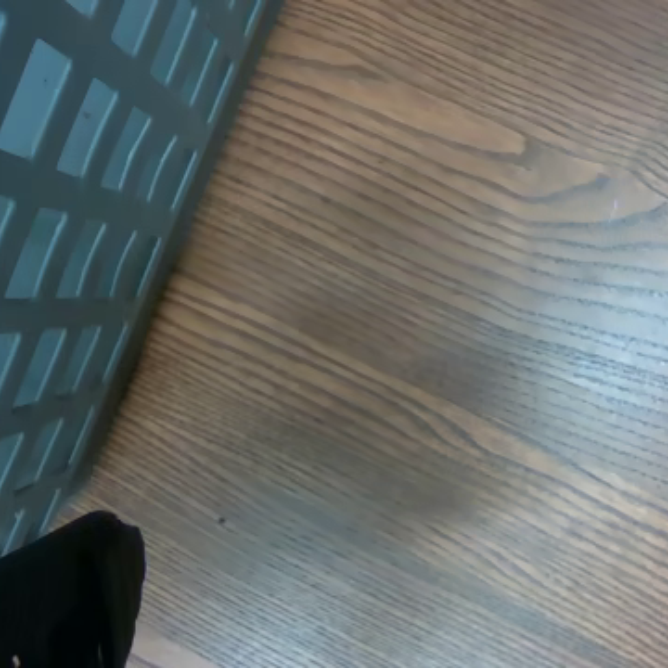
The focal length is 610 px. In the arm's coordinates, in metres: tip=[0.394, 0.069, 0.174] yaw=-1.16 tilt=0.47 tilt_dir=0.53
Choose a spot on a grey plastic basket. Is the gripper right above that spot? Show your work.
Grey plastic basket: pixel (28, 114)
Where the gripper would land: (439, 412)
Error right in the image ≈ -0.092 m
Error up in the image ≈ 0.084 m
Image right, in the arm's axes = (cos(yaw), sin(yaw)) = (cos(-1.16), sin(-1.16)) = (0.399, -0.917)
Image up, in the arm's axes = (-sin(yaw), cos(yaw)) = (0.917, 0.399)
Move = error right × image right + error up × image up = -0.092 × (0.399, -0.917) + 0.084 × (0.917, 0.399) = (0.040, 0.118) m
New position = tip + move = (0.394, 0.069) + (0.040, 0.118) = (0.434, 0.187) m
Length of the move = √(0.040² + 0.118²) = 0.125 m
Lined up (within 0.02 m)? 0.125 ≥ 0.02, so no
